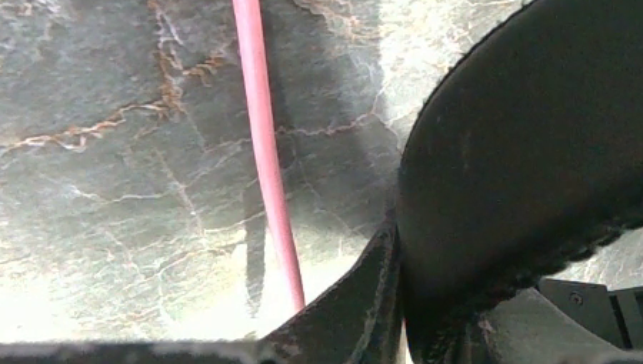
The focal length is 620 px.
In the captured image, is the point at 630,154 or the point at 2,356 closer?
the point at 2,356

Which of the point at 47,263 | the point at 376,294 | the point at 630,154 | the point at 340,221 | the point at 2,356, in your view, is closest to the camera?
the point at 2,356

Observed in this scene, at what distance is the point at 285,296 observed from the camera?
149 millimetres

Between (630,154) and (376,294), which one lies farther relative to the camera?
(376,294)

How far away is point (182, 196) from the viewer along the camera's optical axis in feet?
0.399

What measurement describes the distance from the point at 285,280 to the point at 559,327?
76mm

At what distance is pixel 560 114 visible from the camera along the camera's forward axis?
2.68 inches

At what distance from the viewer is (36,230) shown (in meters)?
0.115

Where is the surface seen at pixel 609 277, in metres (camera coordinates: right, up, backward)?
(0.107, -0.036, -0.219)

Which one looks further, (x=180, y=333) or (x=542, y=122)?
(x=180, y=333)

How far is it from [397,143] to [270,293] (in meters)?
0.045

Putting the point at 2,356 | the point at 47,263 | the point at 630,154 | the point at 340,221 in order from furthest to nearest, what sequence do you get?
the point at 340,221
the point at 47,263
the point at 630,154
the point at 2,356

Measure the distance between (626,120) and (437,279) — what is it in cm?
3.5

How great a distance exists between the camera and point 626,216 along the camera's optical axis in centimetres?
6.1

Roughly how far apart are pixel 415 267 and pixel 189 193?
4.9 centimetres

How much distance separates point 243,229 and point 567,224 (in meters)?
0.079

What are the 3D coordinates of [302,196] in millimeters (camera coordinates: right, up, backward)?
(-3, -3, -133)

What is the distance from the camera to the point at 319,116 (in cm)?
12.3

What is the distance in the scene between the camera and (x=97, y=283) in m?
0.127

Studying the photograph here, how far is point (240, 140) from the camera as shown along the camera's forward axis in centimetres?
11.9

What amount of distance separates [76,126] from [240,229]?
3.9cm

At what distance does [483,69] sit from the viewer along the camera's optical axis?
0.082 m

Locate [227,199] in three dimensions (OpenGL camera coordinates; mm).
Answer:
(-18, -3, -126)
